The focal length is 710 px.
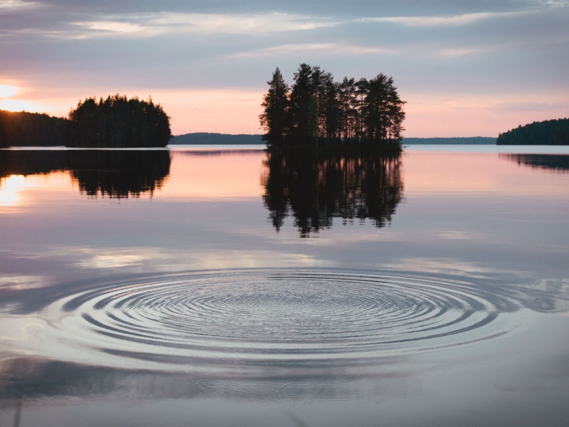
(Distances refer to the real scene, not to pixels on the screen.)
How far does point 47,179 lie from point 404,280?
43917 mm

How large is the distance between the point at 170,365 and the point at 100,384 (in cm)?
101

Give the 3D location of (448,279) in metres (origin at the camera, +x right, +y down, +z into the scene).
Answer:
(3.60, 1.45, 15.59)

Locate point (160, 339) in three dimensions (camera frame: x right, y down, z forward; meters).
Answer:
(-1.90, 1.93, 10.88)

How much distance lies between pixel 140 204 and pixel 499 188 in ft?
77.2

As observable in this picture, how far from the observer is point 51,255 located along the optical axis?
62.4 feet

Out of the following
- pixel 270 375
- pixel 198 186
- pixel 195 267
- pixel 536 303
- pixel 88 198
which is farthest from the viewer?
pixel 198 186

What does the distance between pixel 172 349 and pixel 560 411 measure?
5313 millimetres

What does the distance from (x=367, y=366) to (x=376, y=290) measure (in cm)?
482

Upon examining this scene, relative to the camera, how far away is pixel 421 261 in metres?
17.9

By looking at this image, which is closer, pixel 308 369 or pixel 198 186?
pixel 308 369

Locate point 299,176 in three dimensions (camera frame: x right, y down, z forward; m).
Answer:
(1.20, -2.95, 56.56)

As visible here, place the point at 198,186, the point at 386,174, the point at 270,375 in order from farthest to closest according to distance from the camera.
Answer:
the point at 386,174 → the point at 198,186 → the point at 270,375

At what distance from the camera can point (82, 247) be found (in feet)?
66.9

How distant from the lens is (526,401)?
8.45 m

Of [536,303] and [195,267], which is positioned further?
[195,267]

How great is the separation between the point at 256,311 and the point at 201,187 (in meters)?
33.5

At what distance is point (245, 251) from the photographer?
19.4 meters

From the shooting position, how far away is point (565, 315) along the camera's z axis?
12586 millimetres

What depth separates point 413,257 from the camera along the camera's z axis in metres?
18.6

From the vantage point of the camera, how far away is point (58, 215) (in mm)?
29250

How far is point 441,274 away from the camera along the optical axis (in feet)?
53.0

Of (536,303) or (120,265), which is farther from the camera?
(120,265)
